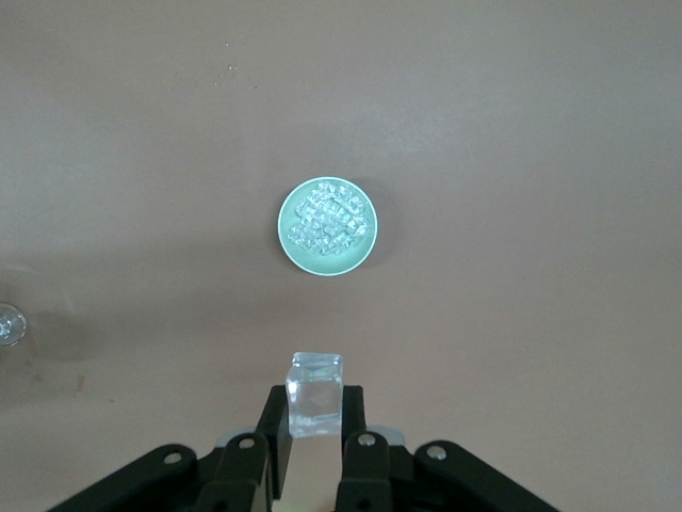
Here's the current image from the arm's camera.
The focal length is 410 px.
Query: Quick one: depth of pixel [362, 118], in m? Leave out the unit.
Result: 0.577
Query: Estimate the camera's range to the bowl @ [286, 227]. Report lengths in m. Leave out the unit.
Result: 0.564
Query: Kindly provide the distance between the ice @ [331, 220] and pixel [507, 431]. Report lengths in m. Leave out the unit.
Result: 0.458
Query: Compare the ice @ [331, 220] with pixel [526, 470]: which one is closer to the camera?
Result: ice @ [331, 220]
Query: Given 0.82 metres, is pixel [612, 209] nearer the camera than that? Answer yes or no.
Result: Yes
Query: How far are pixel [612, 209] and the bowl @ [286, 227] from each other, in m? Leave out the unit.
Result: 0.481
Query: Say the depth of pixel [124, 260]. Report lengths in m. Leave out the unit.
Result: 0.610
Query: Can you tell me whether pixel [507, 431] or pixel [206, 70] is closer to the camera?
Result: pixel [206, 70]
